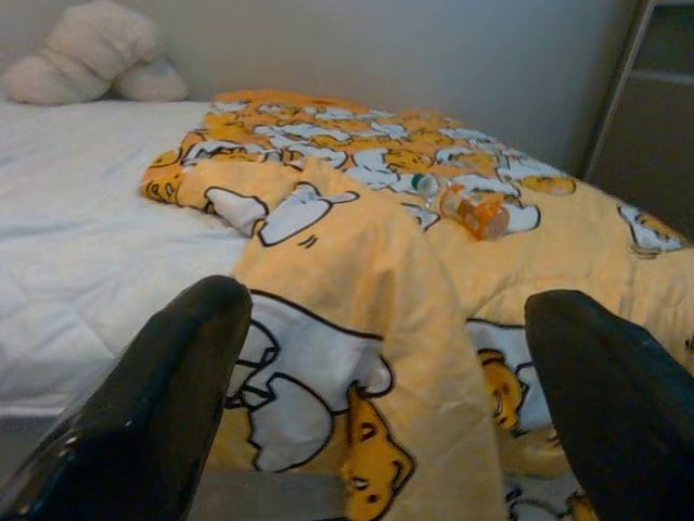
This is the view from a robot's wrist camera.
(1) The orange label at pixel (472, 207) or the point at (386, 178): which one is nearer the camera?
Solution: It looks like the orange label at pixel (472, 207) is nearer.
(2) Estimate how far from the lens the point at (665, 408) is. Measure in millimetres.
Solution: It's roughly 61mm from the lens.
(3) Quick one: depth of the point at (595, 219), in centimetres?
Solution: Roughly 72cm.
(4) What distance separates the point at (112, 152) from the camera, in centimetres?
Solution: It's 89cm away.
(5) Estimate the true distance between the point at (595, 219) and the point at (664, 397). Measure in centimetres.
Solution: Roughly 76cm.
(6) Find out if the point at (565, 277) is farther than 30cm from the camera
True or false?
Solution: true
